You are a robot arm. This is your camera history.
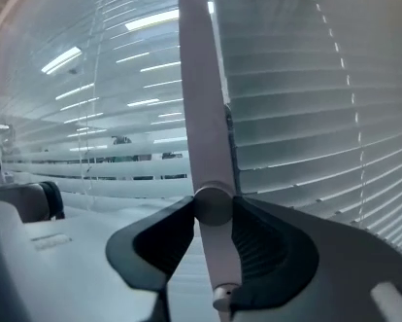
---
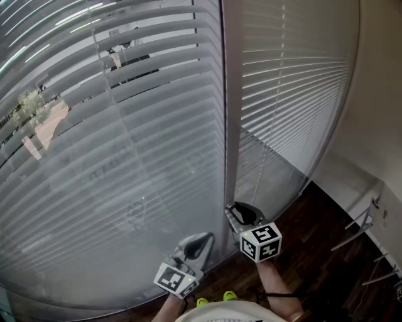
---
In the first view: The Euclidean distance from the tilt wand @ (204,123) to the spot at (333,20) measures 26 centimetres.
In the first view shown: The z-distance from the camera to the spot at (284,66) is 13 centimetres.
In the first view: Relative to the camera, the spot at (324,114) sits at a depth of 13 centimetres.
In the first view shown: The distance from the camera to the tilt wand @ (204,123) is 12 centimetres.
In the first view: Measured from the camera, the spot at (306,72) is 12 centimetres away.
